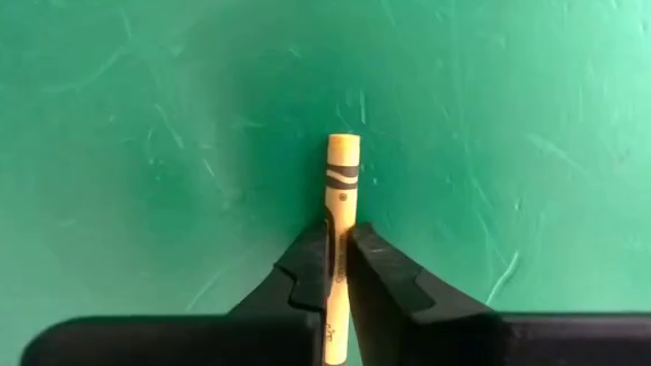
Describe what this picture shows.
A black two-fingered gripper has its jaws around a yellow-orange crayon with dark bands, over a scuffed green surface.

what depth is the yellow-gold crayon seen at [340, 181] at
(Unit: cm) No need to be exact. Leave out the unit.
10

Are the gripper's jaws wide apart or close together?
close together

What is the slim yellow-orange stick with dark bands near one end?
a crayon

